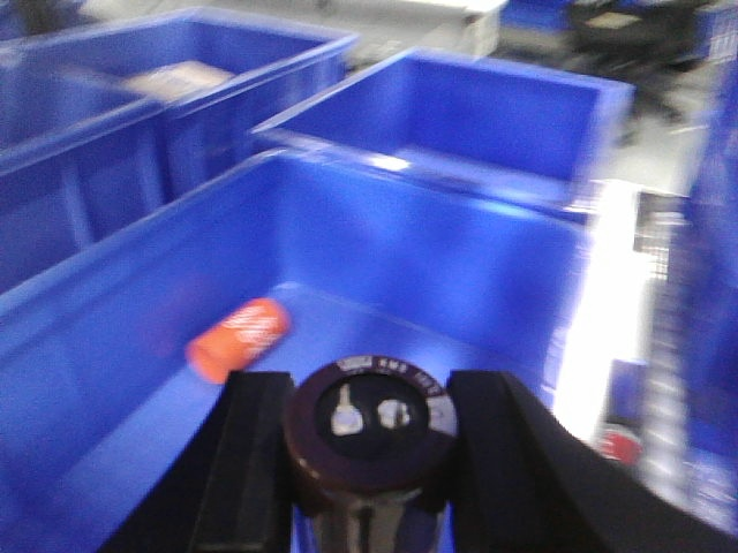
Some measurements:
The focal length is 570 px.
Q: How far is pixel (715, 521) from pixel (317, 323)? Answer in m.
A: 0.379 m
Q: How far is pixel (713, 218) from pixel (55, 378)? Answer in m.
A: 0.590 m
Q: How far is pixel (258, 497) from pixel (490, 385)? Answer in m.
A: 0.047 m
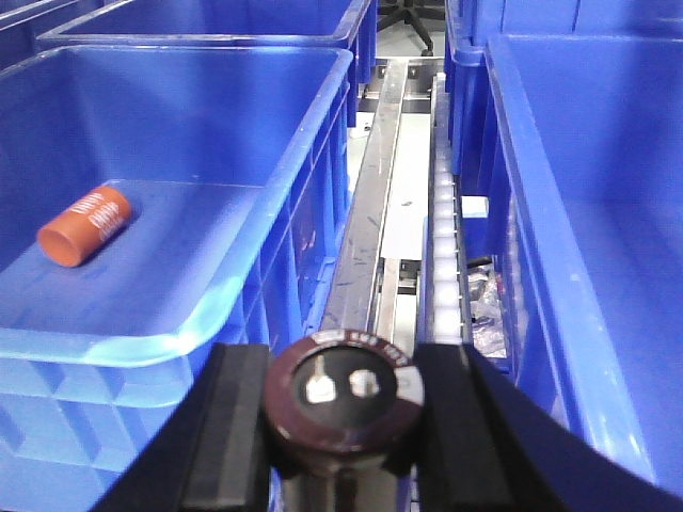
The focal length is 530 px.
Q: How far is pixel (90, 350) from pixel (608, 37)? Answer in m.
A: 0.489 m
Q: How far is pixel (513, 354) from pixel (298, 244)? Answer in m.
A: 0.161 m
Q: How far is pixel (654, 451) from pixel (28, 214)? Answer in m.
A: 0.561 m
